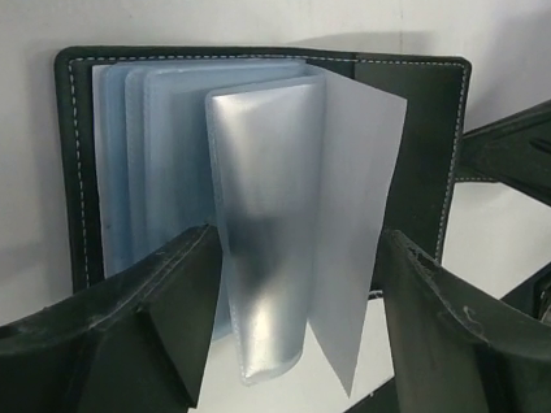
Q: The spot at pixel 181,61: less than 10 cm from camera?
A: no
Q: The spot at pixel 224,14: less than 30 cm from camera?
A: yes
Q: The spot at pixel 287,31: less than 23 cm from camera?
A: yes
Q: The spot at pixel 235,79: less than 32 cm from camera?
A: yes
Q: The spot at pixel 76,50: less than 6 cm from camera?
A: no
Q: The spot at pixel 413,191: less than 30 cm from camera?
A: yes
